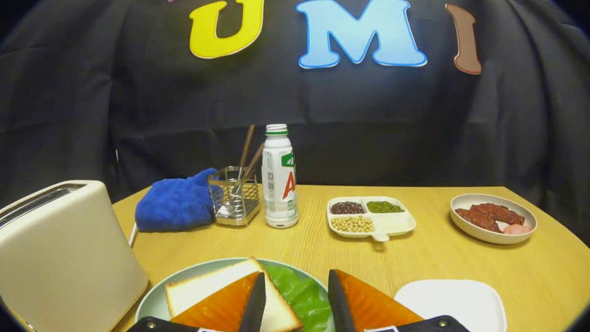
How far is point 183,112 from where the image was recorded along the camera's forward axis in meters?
0.681

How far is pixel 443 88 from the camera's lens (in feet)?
1.687

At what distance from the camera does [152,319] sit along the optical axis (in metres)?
0.060

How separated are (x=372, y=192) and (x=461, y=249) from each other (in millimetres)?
302

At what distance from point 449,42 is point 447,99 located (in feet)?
0.703

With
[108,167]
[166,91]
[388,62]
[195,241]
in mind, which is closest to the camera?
[195,241]

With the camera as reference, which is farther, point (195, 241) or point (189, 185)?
point (189, 185)

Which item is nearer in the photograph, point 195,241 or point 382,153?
point 195,241

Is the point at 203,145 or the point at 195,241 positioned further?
the point at 203,145

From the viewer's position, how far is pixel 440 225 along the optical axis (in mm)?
362

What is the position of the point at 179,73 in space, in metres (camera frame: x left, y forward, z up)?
(0.387, 0.655, 0.366)

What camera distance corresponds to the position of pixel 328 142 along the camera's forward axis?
2.004 ft

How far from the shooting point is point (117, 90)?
721 mm

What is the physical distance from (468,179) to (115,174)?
53.99 inches

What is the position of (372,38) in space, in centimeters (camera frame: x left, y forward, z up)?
(-20.5, 51.3, 40.1)

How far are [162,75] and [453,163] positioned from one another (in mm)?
1000

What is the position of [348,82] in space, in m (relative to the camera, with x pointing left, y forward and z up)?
(-0.137, 0.563, 0.254)

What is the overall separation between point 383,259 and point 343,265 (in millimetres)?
61

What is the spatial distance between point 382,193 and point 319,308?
0.428 meters

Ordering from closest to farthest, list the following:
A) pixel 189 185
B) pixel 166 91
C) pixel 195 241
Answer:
1. pixel 195 241
2. pixel 189 185
3. pixel 166 91

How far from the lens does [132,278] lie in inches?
7.40

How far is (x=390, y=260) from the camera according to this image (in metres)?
0.287

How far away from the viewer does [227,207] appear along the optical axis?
1.372ft
